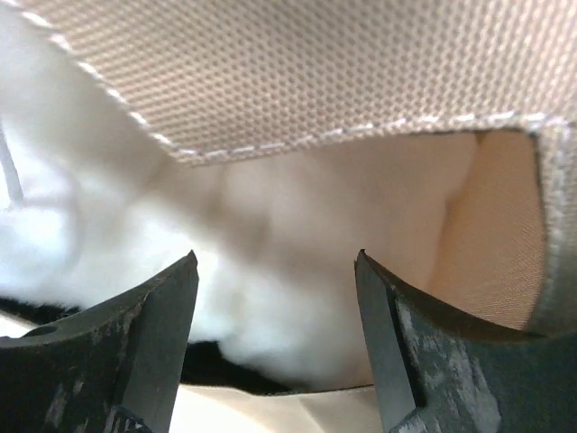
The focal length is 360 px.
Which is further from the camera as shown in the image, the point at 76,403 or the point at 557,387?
the point at 76,403

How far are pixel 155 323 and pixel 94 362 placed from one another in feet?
0.104

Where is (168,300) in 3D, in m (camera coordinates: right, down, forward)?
(-0.040, 0.027, 0.114)

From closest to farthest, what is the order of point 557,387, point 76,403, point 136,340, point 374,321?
1. point 557,387
2. point 76,403
3. point 136,340
4. point 374,321

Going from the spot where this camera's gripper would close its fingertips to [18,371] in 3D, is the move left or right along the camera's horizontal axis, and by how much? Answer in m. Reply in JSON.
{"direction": "left", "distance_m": 0.035}

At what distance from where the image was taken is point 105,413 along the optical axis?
76 millimetres

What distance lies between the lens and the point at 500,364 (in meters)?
0.048

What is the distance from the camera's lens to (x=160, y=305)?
10.7 centimetres

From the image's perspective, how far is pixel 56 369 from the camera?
0.199ft

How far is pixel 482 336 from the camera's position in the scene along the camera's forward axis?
0.068 m

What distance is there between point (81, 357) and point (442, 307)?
8.4cm

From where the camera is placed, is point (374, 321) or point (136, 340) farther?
point (374, 321)

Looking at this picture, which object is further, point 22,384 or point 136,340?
point 136,340

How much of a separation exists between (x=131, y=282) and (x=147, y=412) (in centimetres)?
13.8

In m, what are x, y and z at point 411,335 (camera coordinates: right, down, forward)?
(0.028, 0.028, 0.083)

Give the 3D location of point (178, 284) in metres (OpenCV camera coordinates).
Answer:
(-0.040, 0.023, 0.124)

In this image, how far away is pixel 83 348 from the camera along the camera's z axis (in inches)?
2.70

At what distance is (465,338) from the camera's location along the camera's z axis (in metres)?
0.062

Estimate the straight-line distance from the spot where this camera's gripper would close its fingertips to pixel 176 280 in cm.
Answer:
4.3

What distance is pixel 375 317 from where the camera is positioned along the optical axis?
11.8 centimetres

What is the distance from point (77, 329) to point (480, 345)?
7.9 cm

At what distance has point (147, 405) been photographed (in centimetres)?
9.7

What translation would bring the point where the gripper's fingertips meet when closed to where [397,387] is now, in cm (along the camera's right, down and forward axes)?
(3.5, 2.6, -5.4)

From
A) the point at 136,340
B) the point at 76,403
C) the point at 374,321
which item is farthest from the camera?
the point at 374,321

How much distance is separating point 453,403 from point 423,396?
13 mm
